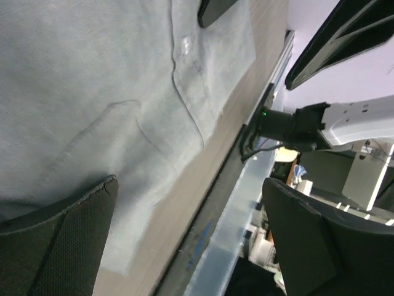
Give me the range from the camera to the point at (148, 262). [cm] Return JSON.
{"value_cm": 26.1}
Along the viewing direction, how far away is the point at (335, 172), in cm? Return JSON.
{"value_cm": 367.0}
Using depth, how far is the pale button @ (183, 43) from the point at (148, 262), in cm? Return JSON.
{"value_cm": 22.2}
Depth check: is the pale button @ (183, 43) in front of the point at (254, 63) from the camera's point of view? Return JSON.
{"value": true}
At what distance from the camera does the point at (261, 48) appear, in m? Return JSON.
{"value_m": 0.420}
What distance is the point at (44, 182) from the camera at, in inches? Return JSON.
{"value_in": 4.2}
